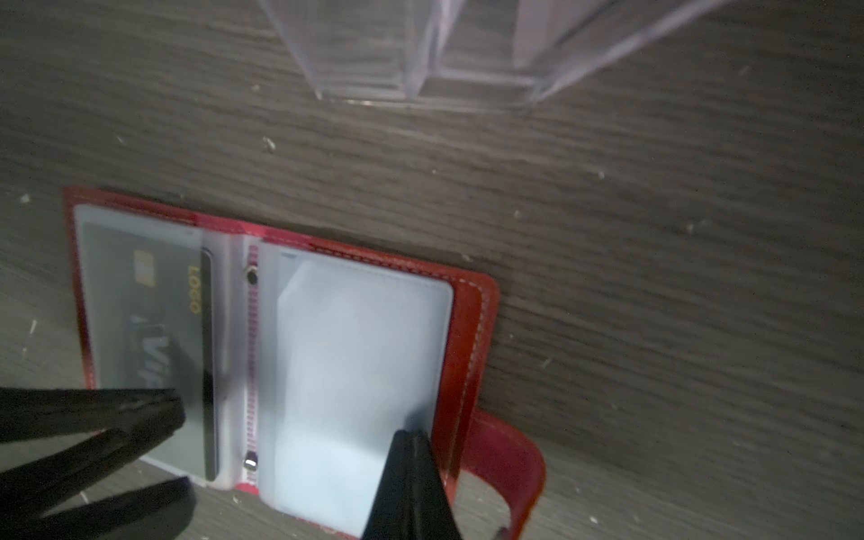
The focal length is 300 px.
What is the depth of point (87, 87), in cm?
10.4
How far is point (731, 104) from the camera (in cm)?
6.6
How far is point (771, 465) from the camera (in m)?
0.078
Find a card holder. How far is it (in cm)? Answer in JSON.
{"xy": [316, 344], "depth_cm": 9.7}
